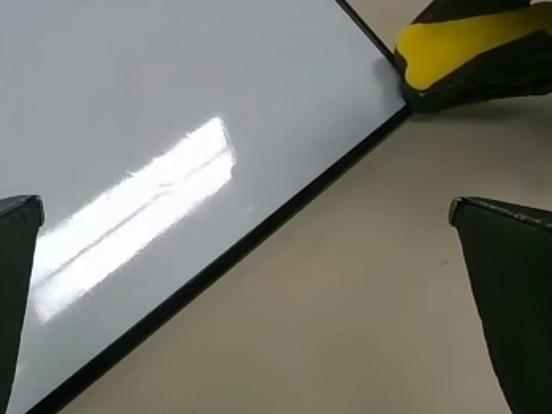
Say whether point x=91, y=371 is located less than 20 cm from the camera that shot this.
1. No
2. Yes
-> 2
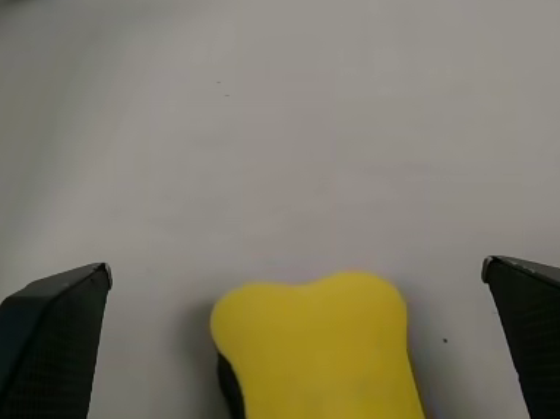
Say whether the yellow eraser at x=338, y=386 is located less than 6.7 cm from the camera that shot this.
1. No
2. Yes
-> 1
